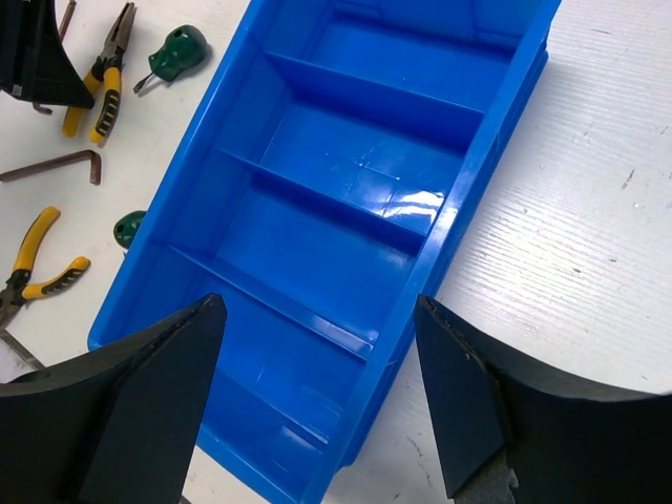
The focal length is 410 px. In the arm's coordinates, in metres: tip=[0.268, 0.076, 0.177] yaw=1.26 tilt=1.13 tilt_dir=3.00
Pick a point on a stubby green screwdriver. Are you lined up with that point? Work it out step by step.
Stubby green screwdriver: pixel (183, 51)
Going straight down, the gripper lands at: (400, 325)
Error right in the image ≈ -0.198 m
Error up in the image ≈ 0.258 m
Image right, in the arm's axes = (cos(yaw), sin(yaw)) = (cos(1.26), sin(1.26)) = (0.306, 0.952)
Image up, in the arm's axes = (-sin(yaw), cos(yaw)) = (-0.952, 0.306)
Move = error right × image right + error up × image up = -0.198 × (0.306, 0.952) + 0.258 × (-0.952, 0.306) = (-0.306, -0.110) m
Goal = tip + move = (0.268, 0.076) + (-0.306, -0.110) = (-0.038, -0.034) m
Length of the move = √((-0.306)² + (-0.110)²) = 0.325 m
Lined up (within 0.02 m)? 0.325 ≥ 0.02, so no
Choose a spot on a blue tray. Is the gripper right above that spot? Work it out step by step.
Blue tray: pixel (255, 230)
Going straight down, the gripper lands at: (400, 325)
Error right in the image ≈ -0.122 m
Error up in the image ≈ 0.080 m
Image right, in the arm's axes = (cos(yaw), sin(yaw)) = (cos(1.26), sin(1.26)) = (0.306, 0.952)
Image up, in the arm's axes = (-sin(yaw), cos(yaw)) = (-0.952, 0.306)
Move = error right × image right + error up × image up = -0.122 × (0.306, 0.952) + 0.080 × (-0.952, 0.306) = (-0.113, -0.092) m
Goal = tip + move = (0.268, 0.076) + (-0.113, -0.092) = (0.155, -0.016) m
Length of the move = √((-0.113)² + (-0.092)²) = 0.146 m
Lined up (within 0.02 m)? 0.146 ≥ 0.02, so no
